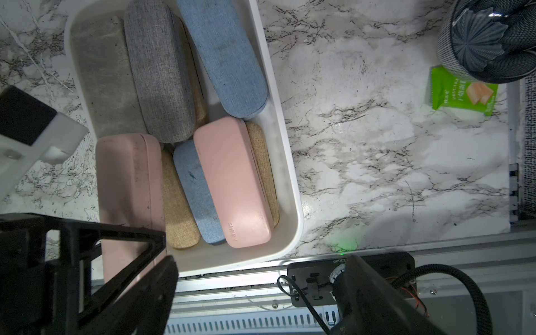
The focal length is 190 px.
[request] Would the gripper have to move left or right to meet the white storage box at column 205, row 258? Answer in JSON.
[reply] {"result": "left"}
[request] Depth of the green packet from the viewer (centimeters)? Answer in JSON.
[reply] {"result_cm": 25.5}
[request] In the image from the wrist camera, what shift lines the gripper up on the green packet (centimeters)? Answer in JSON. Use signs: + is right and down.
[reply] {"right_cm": 26.3, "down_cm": -5.3}
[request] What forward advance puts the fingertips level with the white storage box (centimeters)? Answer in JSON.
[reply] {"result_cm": 12.6}
